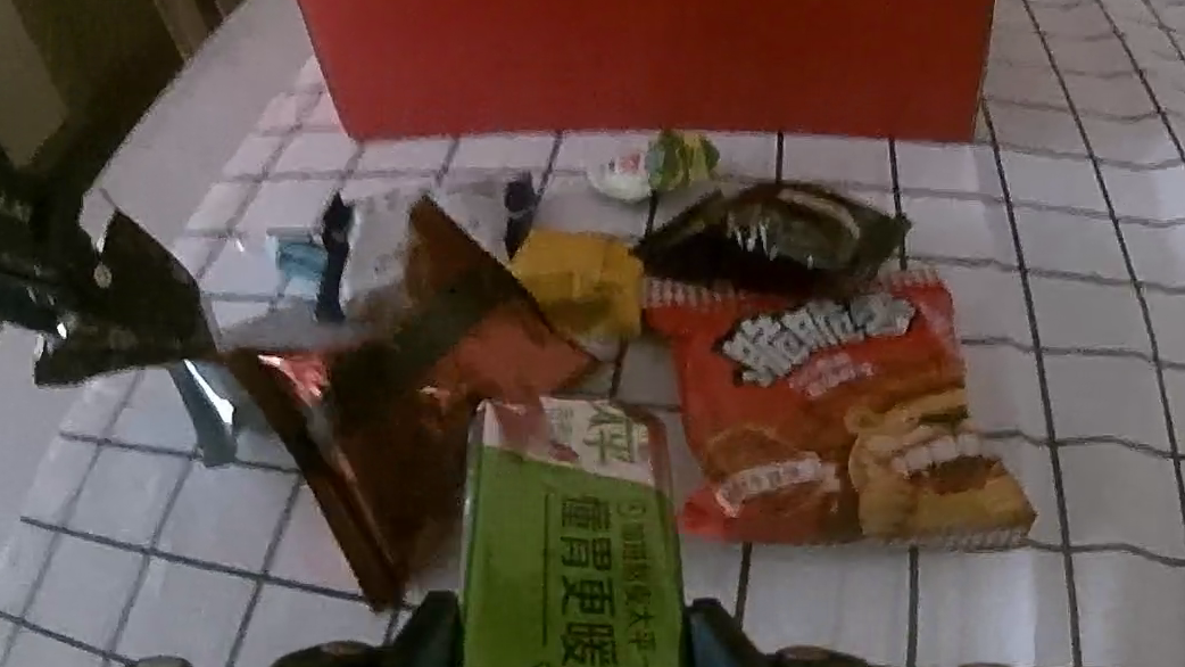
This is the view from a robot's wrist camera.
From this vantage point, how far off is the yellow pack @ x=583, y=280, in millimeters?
Somewhere near 269 millimeters.

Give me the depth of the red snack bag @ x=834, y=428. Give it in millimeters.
Around 210 millimeters.

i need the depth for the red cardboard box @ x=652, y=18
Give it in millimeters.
About 296 millimeters from the camera.

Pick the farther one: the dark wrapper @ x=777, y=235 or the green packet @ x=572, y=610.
The dark wrapper is more distant.

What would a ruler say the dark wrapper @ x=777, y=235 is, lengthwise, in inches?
close to 3.0 inches

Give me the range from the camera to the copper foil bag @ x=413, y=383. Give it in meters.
About 0.225 meters from the camera.

